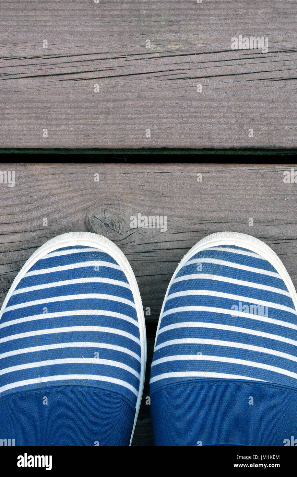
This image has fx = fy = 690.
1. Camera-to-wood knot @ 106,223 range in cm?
The depth is 48.6 cm.
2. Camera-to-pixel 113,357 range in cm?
The depth is 46.5 cm.
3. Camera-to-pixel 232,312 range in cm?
The depth is 46.5 cm.
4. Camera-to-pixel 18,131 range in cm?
The depth is 48.6 cm.
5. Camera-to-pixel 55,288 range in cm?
The depth is 47.2 cm.
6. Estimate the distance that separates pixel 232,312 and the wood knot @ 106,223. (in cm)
Just about 10.7 cm.
